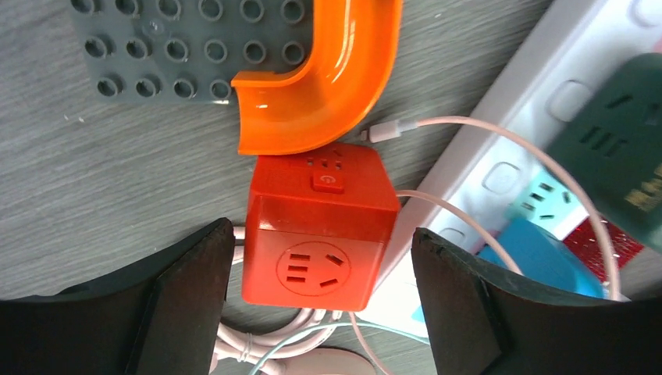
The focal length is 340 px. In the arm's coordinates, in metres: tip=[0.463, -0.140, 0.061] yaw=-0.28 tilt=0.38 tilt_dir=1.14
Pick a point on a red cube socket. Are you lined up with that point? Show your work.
Red cube socket: at (322, 199)
Where the gripper would land: (323, 229)
Offset right in the picture ≈ -0.001 m
Offset up in the picture ≈ 0.025 m
Picture right, in the arm's axes = (cos(yaw), sin(yaw)) = (cos(-0.28), sin(-0.28)) = (0.961, -0.276)
Picture up, in the arm's axes = (-sin(yaw), cos(yaw)) = (0.276, 0.961)
Move = offset right * picture right + offset up * picture up = -0.001 * (0.961, -0.276) + 0.025 * (0.276, 0.961) = (0.006, 0.024) m
Target = tip + move = (0.463, -0.140) + (0.006, 0.024) = (0.469, -0.116) m
Length of the move = sqrt(0.006^2 + 0.024^2) = 0.025 m
Lined up (within 0.02 m)? 0.025 >= 0.02, so no
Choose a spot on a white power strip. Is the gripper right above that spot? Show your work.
White power strip: at (592, 33)
Where the gripper would land: (323, 229)
Offset right in the picture ≈ 0.103 m
Offset up in the picture ≈ 0.079 m
Picture right, in the arm's axes = (cos(yaw), sin(yaw)) = (cos(-0.28), sin(-0.28)) = (0.961, -0.276)
Picture up, in the arm's axes = (-sin(yaw), cos(yaw)) = (0.276, 0.961)
Move = offset right * picture right + offset up * picture up = 0.103 * (0.961, -0.276) + 0.079 * (0.276, 0.961) = (0.121, 0.047) m
Target = tip + move = (0.463, -0.140) + (0.121, 0.047) = (0.584, -0.093) m
Length of the move = sqrt(0.121^2 + 0.047^2) = 0.130 m
Lined up (within 0.02 m)? 0.130 >= 0.02, so no
